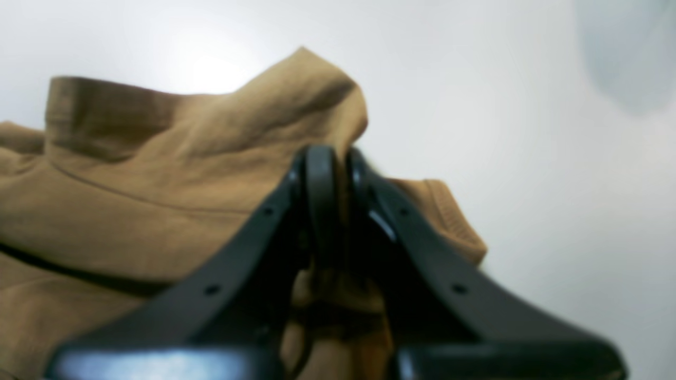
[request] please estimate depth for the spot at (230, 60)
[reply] roughly 6.8in
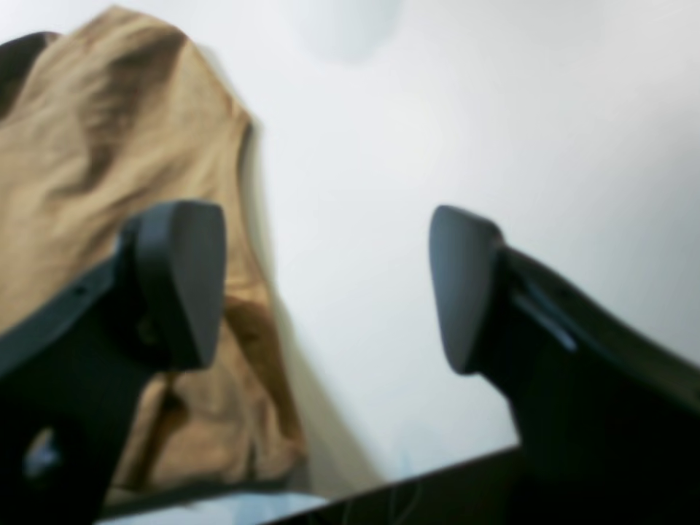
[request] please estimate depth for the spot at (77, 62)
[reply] roughly 11.2in
